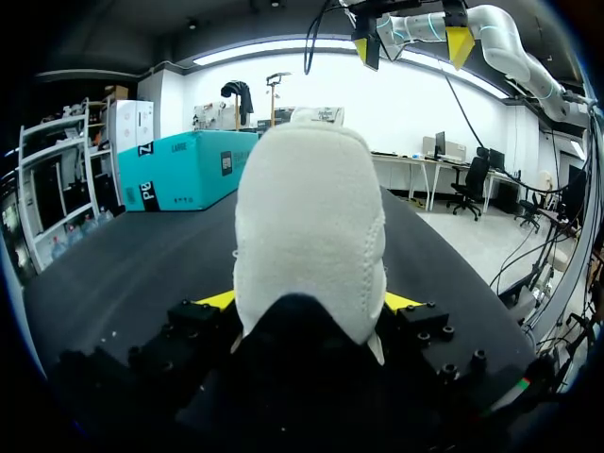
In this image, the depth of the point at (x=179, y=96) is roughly 263 centimetres.
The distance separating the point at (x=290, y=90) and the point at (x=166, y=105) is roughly 217 centimetres.
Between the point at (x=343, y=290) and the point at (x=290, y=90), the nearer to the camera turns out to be the point at (x=343, y=290).
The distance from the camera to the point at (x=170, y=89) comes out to 229 centimetres.
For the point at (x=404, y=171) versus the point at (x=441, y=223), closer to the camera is the point at (x=441, y=223).
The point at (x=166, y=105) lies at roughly 234 centimetres from the camera.
